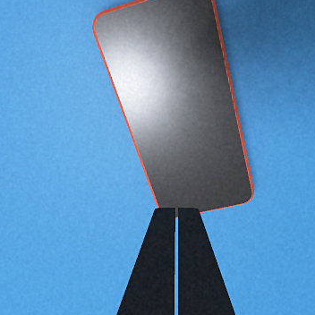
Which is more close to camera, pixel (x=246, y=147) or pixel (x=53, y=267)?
pixel (x=246, y=147)
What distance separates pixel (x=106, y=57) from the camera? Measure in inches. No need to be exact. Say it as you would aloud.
eight inches
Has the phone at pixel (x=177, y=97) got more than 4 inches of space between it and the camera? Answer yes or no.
yes
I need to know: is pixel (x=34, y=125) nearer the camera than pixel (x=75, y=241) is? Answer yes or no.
yes
